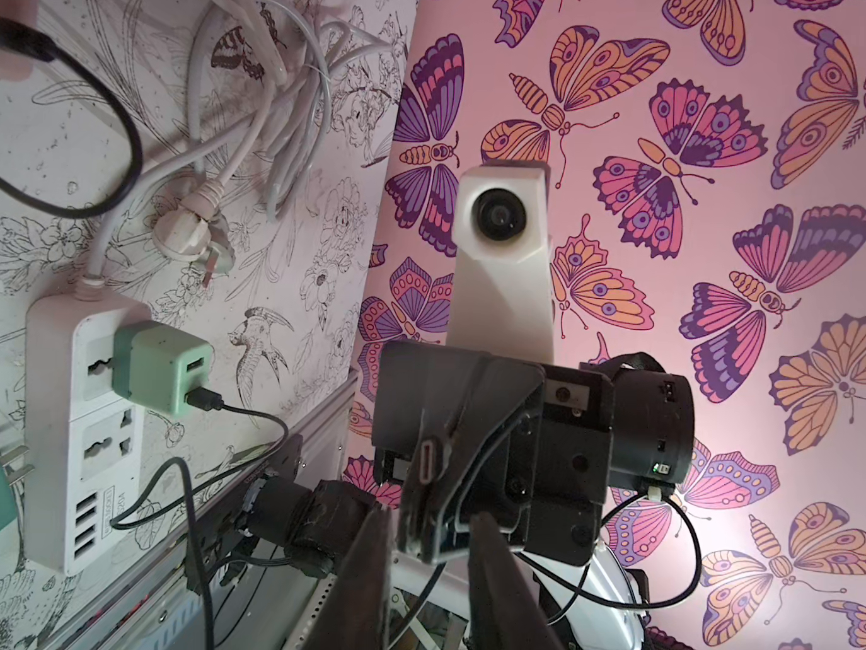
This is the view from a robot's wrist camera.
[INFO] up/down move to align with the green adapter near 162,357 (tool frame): 4.7 cm down
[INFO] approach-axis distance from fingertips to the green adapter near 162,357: 13.4 cm
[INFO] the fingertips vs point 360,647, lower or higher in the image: higher
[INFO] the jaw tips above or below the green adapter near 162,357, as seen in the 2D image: below
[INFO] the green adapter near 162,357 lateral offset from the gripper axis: 15.1 cm left
